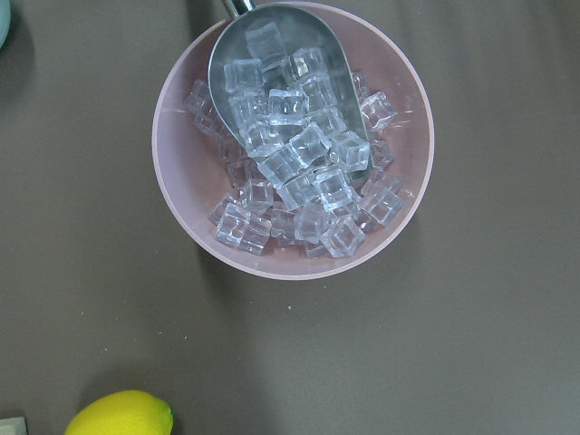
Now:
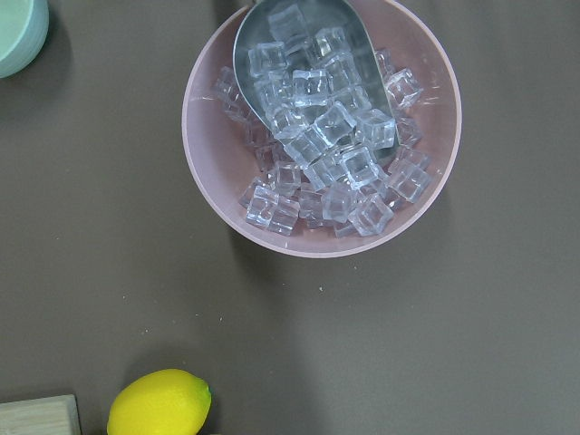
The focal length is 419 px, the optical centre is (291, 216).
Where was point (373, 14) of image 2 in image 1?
[351, 37]
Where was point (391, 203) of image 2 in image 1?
[363, 224]
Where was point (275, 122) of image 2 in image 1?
[249, 140]
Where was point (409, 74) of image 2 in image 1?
[383, 97]
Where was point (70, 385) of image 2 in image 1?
[19, 407]
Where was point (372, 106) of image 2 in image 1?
[347, 128]
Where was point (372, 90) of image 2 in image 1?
[347, 111]
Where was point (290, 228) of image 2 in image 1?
[261, 247]
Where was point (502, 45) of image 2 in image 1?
[472, 73]
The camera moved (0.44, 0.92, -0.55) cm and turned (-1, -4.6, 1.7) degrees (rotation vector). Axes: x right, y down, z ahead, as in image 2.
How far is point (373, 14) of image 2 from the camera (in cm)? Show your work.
Match in image 1: (351, 37)
Lens distortion: small
With the camera's turn undone = (351, 37) rotated by (1, 4.6, -1.7) degrees = (381, 23)
Shift in y = 23 - 14 = 9 px, too small to triangulate
Estimated depth ~ 31.8 cm
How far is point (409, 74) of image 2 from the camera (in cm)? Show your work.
Match in image 1: (383, 97)
Lens distortion: small
With the camera's turn undone = (383, 97) rotated by (1, 4.6, -1.7) degrees = (416, 83)
Shift in y = 83 - 74 = 9 px, too small to triangulate
Estimated depth ~ 33.9 cm
